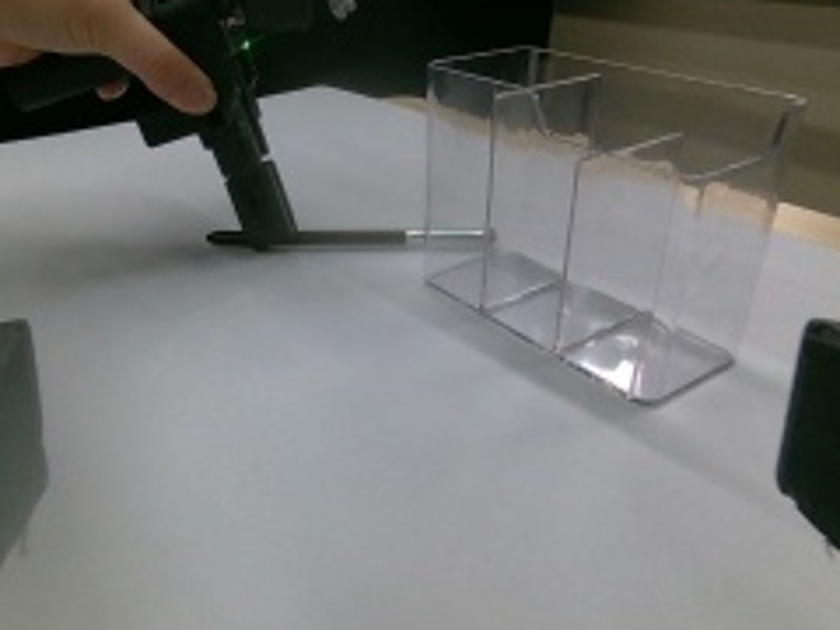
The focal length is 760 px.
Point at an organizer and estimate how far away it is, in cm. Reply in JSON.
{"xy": [603, 162], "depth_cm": 24.9}
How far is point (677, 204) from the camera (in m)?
0.232
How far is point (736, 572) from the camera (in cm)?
20.1
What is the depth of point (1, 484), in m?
0.079
